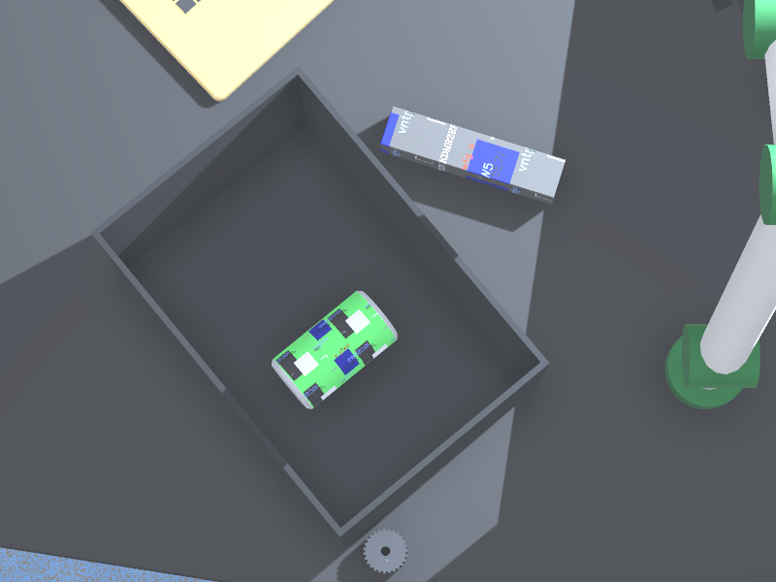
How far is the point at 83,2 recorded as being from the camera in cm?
243.2

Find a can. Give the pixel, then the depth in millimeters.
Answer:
[335, 349], 2303 millimeters

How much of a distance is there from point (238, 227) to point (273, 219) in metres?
0.038

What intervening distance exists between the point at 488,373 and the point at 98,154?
0.479 meters

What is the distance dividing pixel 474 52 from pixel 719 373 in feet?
1.502

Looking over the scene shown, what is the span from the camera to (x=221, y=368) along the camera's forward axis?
2.367 metres

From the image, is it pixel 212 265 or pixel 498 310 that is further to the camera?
pixel 212 265

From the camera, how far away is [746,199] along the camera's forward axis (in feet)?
7.863

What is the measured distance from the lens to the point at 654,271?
7.824 ft

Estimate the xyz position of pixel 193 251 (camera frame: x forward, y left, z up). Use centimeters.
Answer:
(238.6, 20.7, 4.2)

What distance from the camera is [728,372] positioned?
7.285 feet

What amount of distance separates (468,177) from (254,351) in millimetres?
294

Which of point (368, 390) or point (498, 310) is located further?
point (368, 390)

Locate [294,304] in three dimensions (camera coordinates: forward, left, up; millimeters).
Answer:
(2377, 99, -14)

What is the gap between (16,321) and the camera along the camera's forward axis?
2378 mm

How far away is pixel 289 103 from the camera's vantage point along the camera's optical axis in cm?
227.0

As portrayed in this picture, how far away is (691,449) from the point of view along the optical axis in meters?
2.355
